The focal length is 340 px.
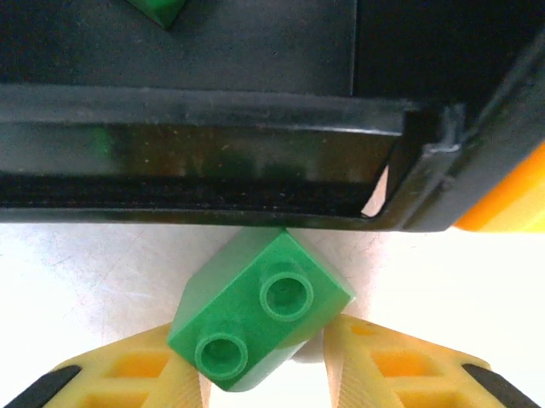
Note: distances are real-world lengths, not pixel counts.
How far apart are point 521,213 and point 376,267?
0.044m

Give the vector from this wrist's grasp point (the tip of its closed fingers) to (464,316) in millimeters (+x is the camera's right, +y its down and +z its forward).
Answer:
(57, -2, 5)

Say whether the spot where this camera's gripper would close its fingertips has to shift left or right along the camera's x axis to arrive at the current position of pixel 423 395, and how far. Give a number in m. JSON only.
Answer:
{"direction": "right", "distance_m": 0.026}

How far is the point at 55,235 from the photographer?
0.088m

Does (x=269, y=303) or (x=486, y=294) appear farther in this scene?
(x=486, y=294)

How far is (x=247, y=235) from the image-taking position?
82 millimetres

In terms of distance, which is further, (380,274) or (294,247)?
(380,274)

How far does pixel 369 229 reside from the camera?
5.9 centimetres

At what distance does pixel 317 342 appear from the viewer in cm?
9.6

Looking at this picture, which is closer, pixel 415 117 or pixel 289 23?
pixel 415 117

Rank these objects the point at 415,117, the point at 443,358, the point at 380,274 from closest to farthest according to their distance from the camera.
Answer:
the point at 415,117 < the point at 443,358 < the point at 380,274

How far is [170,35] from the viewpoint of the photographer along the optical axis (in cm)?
8.1

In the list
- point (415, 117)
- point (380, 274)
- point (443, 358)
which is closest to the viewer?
point (415, 117)

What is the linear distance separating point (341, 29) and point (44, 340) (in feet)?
0.378

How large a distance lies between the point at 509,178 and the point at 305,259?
35 mm

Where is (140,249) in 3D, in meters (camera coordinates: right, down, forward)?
(-0.034, 0.012, 0.090)

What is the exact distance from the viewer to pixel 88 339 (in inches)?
3.65

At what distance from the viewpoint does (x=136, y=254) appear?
90 millimetres

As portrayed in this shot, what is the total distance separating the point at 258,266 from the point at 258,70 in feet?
0.163

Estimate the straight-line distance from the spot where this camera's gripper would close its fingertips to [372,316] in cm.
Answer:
3.0

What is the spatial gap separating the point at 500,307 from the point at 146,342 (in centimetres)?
9.8

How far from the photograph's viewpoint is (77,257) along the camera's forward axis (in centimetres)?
8.9

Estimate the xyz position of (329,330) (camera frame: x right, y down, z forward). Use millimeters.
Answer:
(16, 32, 84)

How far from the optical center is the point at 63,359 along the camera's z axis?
0.093 metres

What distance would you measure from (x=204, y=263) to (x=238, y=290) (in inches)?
1.20

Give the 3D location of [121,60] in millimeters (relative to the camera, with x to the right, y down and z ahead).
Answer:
(-36, -36, 81)
